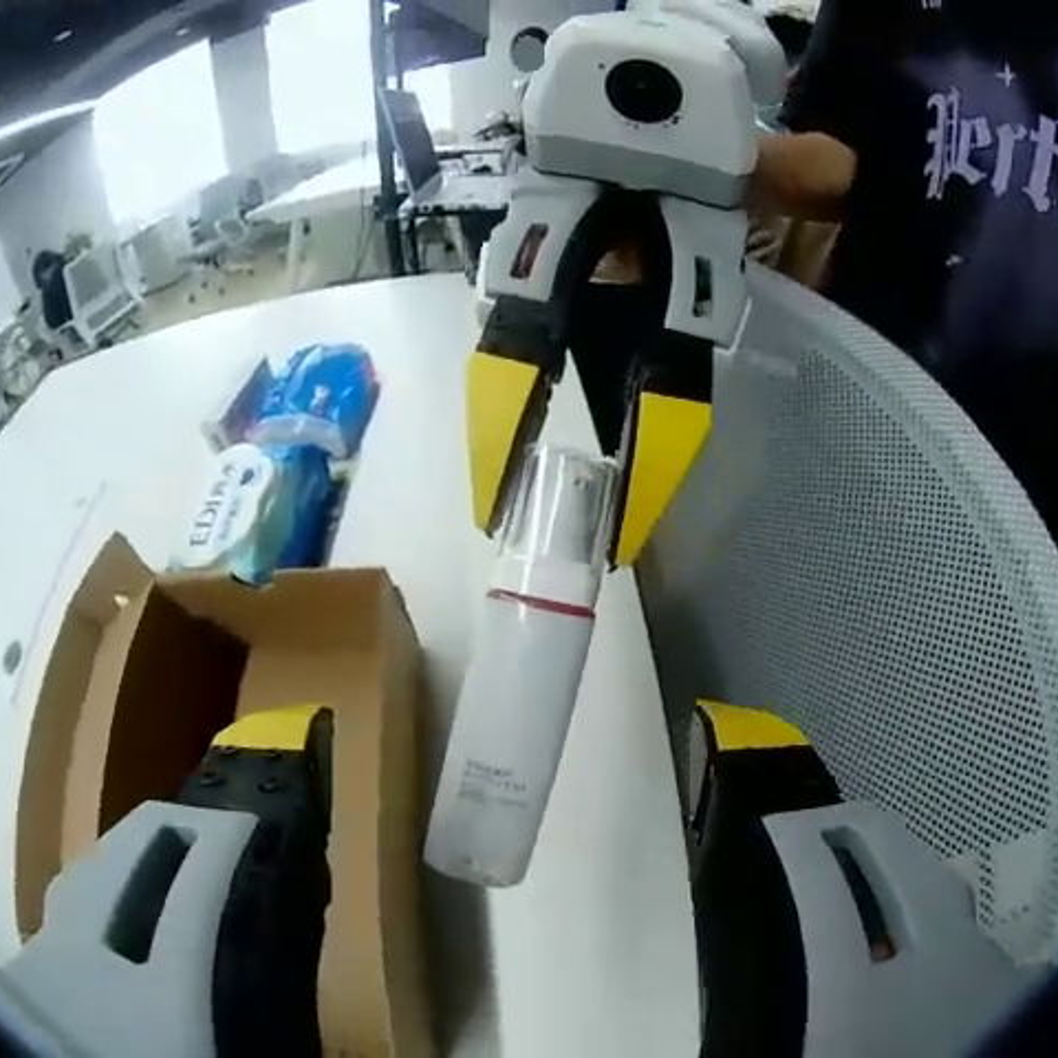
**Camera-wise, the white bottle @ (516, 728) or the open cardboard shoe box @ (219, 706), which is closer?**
The white bottle.

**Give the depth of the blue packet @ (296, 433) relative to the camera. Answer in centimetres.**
About 35.4 cm.

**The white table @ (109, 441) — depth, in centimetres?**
About 45.9 cm.

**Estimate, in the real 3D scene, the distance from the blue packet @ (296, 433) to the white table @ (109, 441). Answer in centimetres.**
About 38.1 cm.

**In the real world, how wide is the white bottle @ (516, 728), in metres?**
About 0.027 m.

